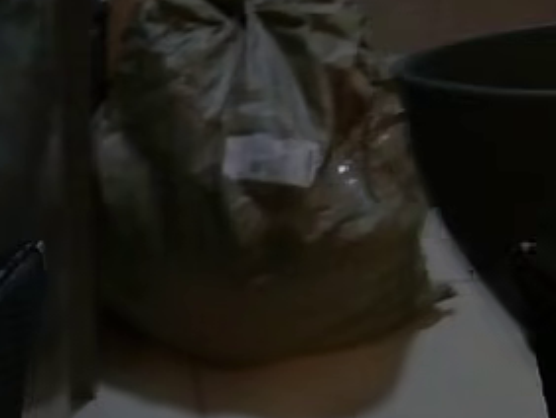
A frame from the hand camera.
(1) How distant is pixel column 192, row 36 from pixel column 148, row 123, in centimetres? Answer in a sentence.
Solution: In the real scene, pixel column 148, row 123 and pixel column 192, row 36 are separated by 14.3 centimeters, point to point.
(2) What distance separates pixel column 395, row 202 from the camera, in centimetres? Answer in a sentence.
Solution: In this image, the depth of pixel column 395, row 202 is roughly 110.8 centimeters.
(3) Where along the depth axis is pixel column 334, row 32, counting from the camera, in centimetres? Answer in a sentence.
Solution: From the viewpoint of this photo, pixel column 334, row 32 is 114.6 centimeters away.
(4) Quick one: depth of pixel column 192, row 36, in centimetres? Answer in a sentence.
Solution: Seen from the camera, pixel column 192, row 36 lies at a depth of 109.8 centimeters.
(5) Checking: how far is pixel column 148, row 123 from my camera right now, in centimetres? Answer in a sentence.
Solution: In camera coordinates, pixel column 148, row 123 has a depth of 105.1 centimeters.
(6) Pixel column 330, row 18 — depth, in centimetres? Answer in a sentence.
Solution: Relative to the camera, pixel column 330, row 18 sits at a depth of 115.3 centimeters.
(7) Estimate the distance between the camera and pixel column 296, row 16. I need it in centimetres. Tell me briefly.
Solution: The depth of pixel column 296, row 16 is 115.8 centimeters.
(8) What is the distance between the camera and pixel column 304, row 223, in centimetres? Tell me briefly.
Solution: The scene depth at pixel column 304, row 223 is 104.3 centimeters.
